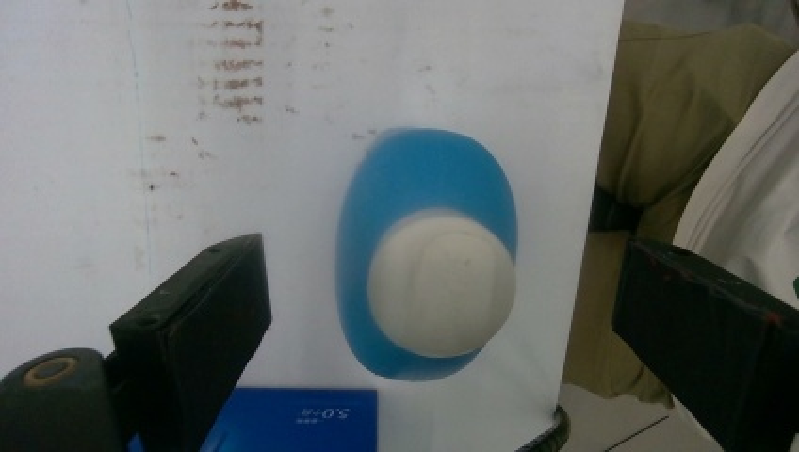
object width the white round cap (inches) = 1.2
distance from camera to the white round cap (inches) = 3.2
